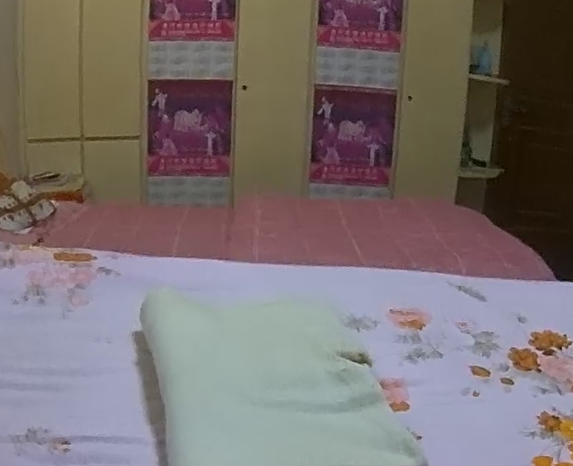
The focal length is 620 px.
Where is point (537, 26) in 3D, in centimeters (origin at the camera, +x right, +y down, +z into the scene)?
(153.0, -131.7, 344.1)

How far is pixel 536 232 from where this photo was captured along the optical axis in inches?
149.37

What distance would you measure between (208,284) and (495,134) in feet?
10.60

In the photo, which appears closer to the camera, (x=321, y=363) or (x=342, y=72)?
(x=321, y=363)

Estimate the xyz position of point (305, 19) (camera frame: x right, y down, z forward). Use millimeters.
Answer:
(98, -1044, 2872)

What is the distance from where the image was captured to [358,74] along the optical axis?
2965 mm

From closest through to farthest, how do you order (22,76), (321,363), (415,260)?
(321,363)
(415,260)
(22,76)

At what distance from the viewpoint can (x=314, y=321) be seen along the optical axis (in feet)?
2.02

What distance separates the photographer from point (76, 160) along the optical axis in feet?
9.70

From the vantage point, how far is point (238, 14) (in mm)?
2839

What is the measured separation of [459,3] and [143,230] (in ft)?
6.41

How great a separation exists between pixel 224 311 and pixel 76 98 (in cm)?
257.2

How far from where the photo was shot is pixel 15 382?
0.51m

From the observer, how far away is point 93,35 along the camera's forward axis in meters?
2.81

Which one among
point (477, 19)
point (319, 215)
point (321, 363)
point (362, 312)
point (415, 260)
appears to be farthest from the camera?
point (477, 19)

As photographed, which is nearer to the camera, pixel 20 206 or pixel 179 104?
pixel 20 206

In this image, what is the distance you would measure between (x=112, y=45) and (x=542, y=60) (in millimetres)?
2504

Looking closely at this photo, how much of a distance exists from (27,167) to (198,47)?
103.9 centimetres

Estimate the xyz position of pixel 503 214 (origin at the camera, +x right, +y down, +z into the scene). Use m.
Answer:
(1.365, -0.147, 3.735)

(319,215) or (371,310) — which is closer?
(371,310)

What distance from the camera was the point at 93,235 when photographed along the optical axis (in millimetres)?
2104

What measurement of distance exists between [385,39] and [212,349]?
267.6cm

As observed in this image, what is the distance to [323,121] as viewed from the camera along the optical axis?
3011mm
